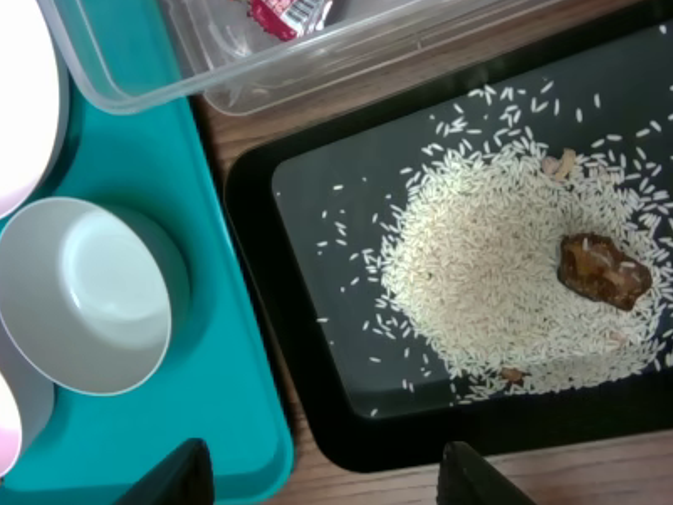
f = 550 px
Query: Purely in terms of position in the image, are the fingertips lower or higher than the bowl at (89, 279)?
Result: Lower
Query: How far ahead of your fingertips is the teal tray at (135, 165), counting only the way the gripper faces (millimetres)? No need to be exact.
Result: 258 mm
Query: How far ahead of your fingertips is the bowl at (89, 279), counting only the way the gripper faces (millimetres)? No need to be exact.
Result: 251 mm
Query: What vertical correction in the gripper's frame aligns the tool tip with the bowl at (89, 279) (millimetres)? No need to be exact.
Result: Down by 83 mm
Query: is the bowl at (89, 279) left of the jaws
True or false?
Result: True
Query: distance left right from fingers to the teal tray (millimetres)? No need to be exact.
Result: Left by 117 mm
